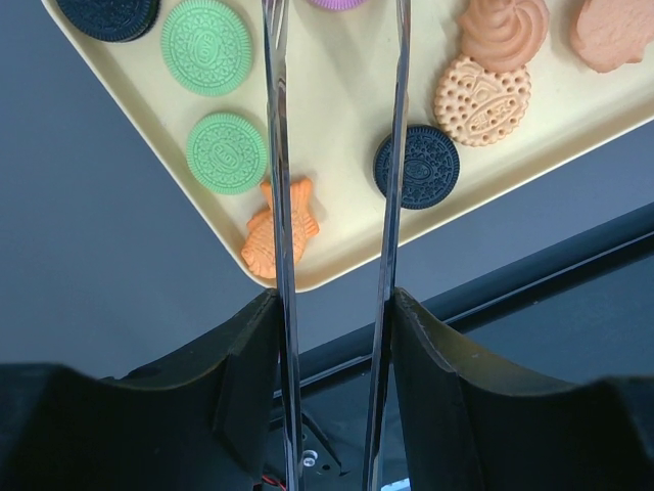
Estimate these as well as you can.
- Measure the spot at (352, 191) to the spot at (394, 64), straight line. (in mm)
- ~71 millimetres
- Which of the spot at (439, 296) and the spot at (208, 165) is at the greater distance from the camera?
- the spot at (439, 296)
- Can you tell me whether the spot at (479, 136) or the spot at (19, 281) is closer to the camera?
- the spot at (479, 136)
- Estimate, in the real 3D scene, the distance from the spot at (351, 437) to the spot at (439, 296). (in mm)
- ~138 millimetres
